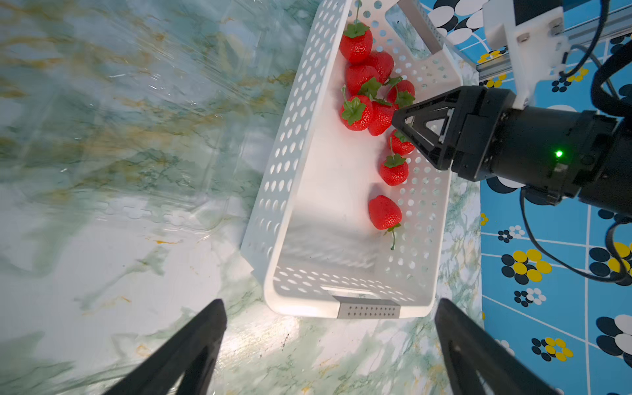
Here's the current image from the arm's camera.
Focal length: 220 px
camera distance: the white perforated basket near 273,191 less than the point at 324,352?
Yes
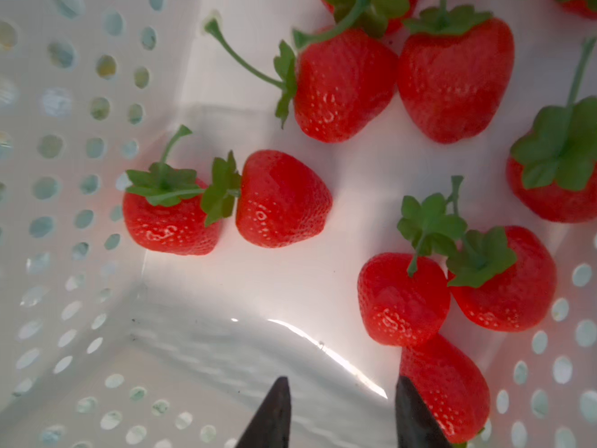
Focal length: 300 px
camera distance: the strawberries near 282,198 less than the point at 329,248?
Yes
